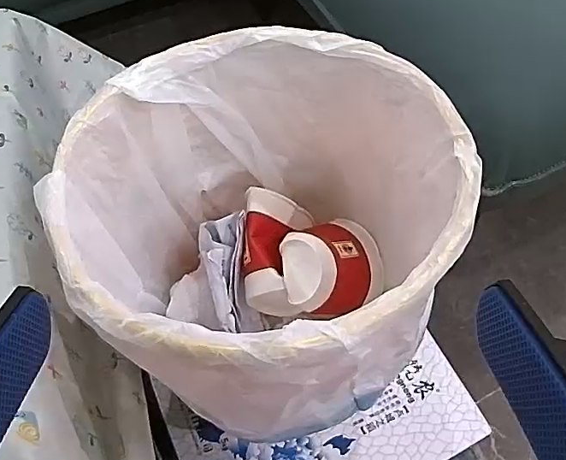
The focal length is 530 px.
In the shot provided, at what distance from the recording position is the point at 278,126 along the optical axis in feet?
1.351

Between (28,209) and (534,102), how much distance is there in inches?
17.18

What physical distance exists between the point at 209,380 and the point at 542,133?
0.378m

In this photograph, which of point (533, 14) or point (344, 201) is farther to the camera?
point (533, 14)

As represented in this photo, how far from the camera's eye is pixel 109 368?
32.8cm

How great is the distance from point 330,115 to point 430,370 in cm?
25.3

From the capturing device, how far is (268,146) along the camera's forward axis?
42.2 cm

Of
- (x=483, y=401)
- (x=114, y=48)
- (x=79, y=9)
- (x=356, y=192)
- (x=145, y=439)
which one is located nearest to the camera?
(x=145, y=439)

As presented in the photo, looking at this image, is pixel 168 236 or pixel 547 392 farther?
pixel 168 236

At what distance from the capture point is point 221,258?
396 millimetres

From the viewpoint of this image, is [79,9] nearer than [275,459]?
No

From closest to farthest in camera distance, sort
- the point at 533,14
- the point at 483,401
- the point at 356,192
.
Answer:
the point at 356,192 < the point at 533,14 < the point at 483,401

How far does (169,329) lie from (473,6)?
1.490ft

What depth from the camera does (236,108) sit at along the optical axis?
389mm

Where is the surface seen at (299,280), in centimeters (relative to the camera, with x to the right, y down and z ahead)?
(1.2, 3.7, 38.0)

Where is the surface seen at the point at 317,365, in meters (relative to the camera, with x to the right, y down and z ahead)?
(0.016, 0.062, 0.235)

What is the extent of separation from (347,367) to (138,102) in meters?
0.217

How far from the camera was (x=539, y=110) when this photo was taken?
0.447 metres

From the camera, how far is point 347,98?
1.234ft

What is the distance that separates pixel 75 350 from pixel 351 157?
0.816 ft

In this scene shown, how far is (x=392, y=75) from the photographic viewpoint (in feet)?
1.093

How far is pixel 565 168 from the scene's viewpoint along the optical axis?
0.477 metres

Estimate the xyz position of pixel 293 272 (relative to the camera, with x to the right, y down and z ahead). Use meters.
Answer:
(0.008, 0.031, 0.382)
